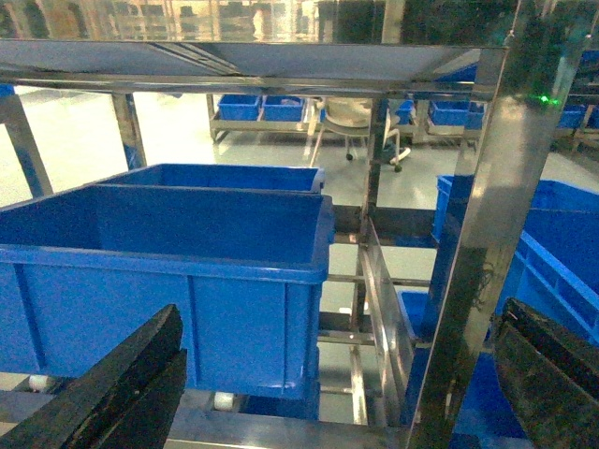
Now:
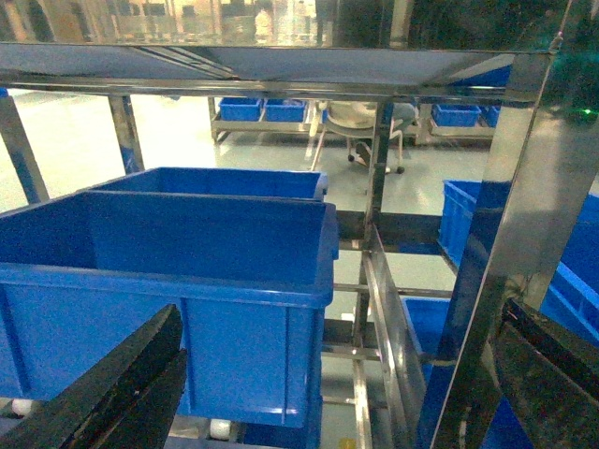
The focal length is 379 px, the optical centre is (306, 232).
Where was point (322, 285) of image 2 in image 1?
[319, 263]
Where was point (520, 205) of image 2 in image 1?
[487, 180]
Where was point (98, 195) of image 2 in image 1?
[104, 189]
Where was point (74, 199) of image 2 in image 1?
[80, 192]
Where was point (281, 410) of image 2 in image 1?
[280, 384]
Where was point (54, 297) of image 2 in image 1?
[69, 277]
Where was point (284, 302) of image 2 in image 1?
[282, 279]
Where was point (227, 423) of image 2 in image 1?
[230, 396]
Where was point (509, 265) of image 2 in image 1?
[480, 234]
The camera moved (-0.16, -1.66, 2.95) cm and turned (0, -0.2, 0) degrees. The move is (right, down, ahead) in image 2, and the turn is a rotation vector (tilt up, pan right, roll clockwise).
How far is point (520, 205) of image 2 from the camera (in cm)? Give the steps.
In image 1: (487, 180)
Lens distortion: small
Corrected for the turn = (487, 180) rotated by (0, 0.2, 0) degrees = (489, 180)
Shift in x = 489 - 520 = -31 px
Pixels from centre = 489 - 306 = 183 px
Depth = (focal length · move right - pixels from centre · move ahead) / shift = (379 · (-0.16) - 183 · 2.95) / (-31) = (-60.64 - 539.85) / (-31) = -600.49 / (-31) = 19.4 cm
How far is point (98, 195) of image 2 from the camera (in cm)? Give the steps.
In image 1: (104, 189)
Lens distortion: small
Corrected for the turn = (104, 189) rotated by (0, 0.2, 0) degrees = (106, 189)
Shift in x = 106 - 98 = 8 px, too small to triangulate
Depth ≈ 68.9 cm
